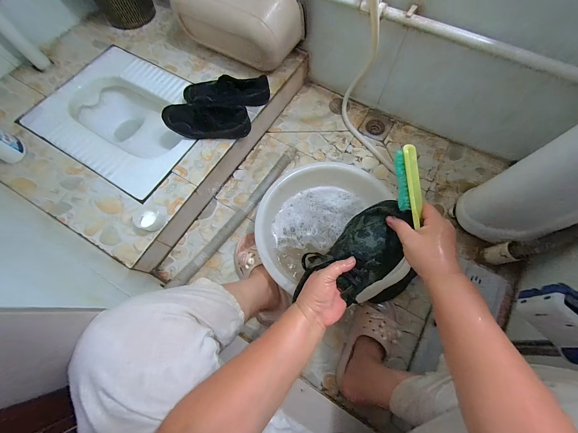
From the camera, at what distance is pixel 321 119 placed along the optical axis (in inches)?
34.57

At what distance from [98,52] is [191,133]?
510mm

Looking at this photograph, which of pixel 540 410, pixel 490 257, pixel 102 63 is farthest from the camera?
pixel 102 63

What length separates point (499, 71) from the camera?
0.62 m

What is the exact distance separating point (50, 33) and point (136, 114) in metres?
0.32

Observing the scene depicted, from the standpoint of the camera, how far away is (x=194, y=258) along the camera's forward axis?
680mm

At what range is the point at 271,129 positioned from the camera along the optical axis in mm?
860

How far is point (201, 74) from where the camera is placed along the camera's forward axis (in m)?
0.81

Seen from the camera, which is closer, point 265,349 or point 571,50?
point 265,349

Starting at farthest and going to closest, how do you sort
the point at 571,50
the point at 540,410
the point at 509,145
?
the point at 509,145
the point at 571,50
the point at 540,410

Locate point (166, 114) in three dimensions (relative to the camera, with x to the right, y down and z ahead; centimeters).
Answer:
(-36.5, -30.4, 72.5)

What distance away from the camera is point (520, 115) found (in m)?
0.65

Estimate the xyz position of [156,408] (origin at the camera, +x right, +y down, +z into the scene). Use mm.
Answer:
(-142, 207, 262)

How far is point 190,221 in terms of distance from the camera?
736mm

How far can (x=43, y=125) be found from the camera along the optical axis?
2.495 feet

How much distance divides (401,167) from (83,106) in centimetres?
101.4

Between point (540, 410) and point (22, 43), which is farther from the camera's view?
point (22, 43)

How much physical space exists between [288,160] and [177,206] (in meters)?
0.36

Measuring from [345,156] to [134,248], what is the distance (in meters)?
0.69

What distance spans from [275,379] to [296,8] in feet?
2.84

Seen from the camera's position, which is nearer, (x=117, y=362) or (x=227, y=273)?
(x=117, y=362)

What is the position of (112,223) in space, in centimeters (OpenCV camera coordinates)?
(-47.5, 2.0, 65.3)

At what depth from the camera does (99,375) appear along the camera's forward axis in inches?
9.76
